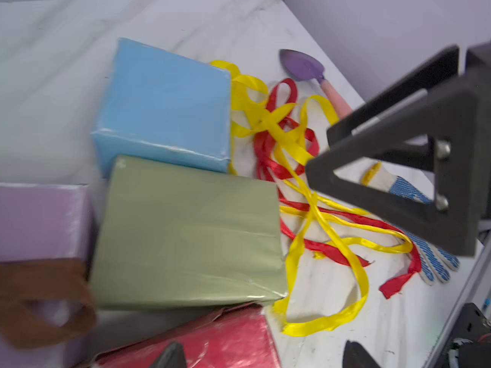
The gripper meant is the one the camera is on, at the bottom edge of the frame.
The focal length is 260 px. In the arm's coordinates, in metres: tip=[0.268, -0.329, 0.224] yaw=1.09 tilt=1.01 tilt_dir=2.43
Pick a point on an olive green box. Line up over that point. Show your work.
Olive green box: at (189, 247)
Spot straight below the gripper: (213, 358)
Gap right in the picture ~ -0.029 m
Gap up in the picture ~ 0.085 m
Picture right, in the arm's axes = (cos(yaw), sin(yaw)) = (cos(1.09), sin(1.09)) = (0.462, 0.887)
Picture up, in the arm's axes = (-sin(yaw), cos(yaw)) = (-0.887, 0.462)
Move = gap right * picture right + gap up * picture up = -0.029 * (0.462, 0.887) + 0.085 * (-0.887, 0.462) = (-0.089, 0.014) m
New position = tip + move = (0.268, -0.329) + (-0.089, 0.014) = (0.179, -0.315) m
Distance to move = sqrt((-0.089)**2 + 0.014**2) = 0.090 m
Lined up already (within 0.02 m)? 0.090 >= 0.02, so no
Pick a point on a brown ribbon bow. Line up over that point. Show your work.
Brown ribbon bow: at (5, 285)
Spot straight below the gripper: (213, 358)
Gap right in the picture ~ -0.142 m
Gap up in the picture ~ 0.040 m
Picture right, in the arm's axes = (cos(yaw), sin(yaw)) = (cos(1.09), sin(1.09)) = (0.462, 0.887)
Picture up, in the arm's axes = (-sin(yaw), cos(yaw)) = (-0.887, 0.462)
Move = gap right * picture right + gap up * picture up = -0.142 * (0.462, 0.887) + 0.040 * (-0.887, 0.462) = (-0.101, -0.107) m
New position = tip + move = (0.268, -0.329) + (-0.101, -0.107) = (0.167, -0.436) m
Distance to move = sqrt((-0.101)**2 + (-0.107)**2) = 0.147 m
Lined up already (within 0.02 m)? 0.147 >= 0.02, so no
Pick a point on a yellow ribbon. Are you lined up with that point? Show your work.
Yellow ribbon: at (263, 121)
Spot straight below the gripper: (213, 358)
Gap right in the picture ~ 0.055 m
Gap up in the picture ~ 0.306 m
Picture right, in the arm's axes = (cos(yaw), sin(yaw)) = (cos(1.09), sin(1.09)) = (0.462, 0.887)
Picture up, in the arm's axes = (-sin(yaw), cos(yaw)) = (-0.887, 0.462)
Move = gap right * picture right + gap up * picture up = 0.055 * (0.462, 0.887) + 0.306 * (-0.887, 0.462) = (-0.246, 0.190) m
New position = tip + move = (0.268, -0.329) + (-0.246, 0.190) = (0.022, -0.139) m
Distance to move = sqrt((-0.246)**2 + 0.190**2) = 0.311 m
Lined up (within 0.02 m)? 0.311 >= 0.02, so no
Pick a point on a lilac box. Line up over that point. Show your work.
Lilac box: at (33, 222)
Spot straight below the gripper: (213, 358)
Gap right in the picture ~ -0.145 m
Gap up in the picture ~ 0.085 m
Picture right, in the arm's axes = (cos(yaw), sin(yaw)) = (cos(1.09), sin(1.09)) = (0.462, 0.887)
Picture up, in the arm's axes = (-sin(yaw), cos(yaw)) = (-0.887, 0.462)
Move = gap right * picture right + gap up * picture up = -0.145 * (0.462, 0.887) + 0.085 * (-0.887, 0.462) = (-0.142, -0.089) m
New position = tip + move = (0.268, -0.329) + (-0.142, -0.089) = (0.126, -0.418) m
Distance to move = sqrt((-0.142)**2 + (-0.089)**2) = 0.168 m
Lined up already (within 0.02 m)? 0.168 >= 0.02, so no
